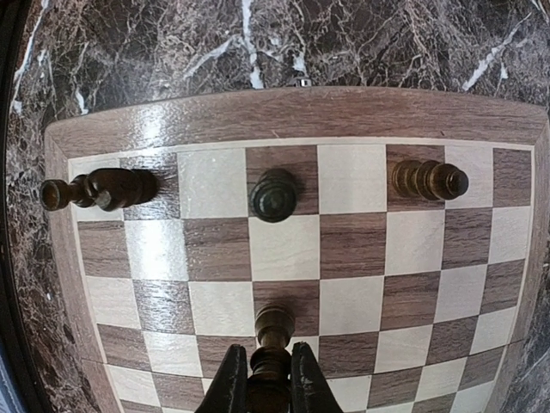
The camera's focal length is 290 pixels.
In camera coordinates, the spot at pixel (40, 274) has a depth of 16.9 cm.
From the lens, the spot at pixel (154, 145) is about 12.6 cm away.
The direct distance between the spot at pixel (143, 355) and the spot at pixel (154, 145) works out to 11.3 cm.
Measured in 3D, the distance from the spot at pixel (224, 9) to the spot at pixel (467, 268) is 19.5 cm.
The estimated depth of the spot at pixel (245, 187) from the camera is 12.6 cm.
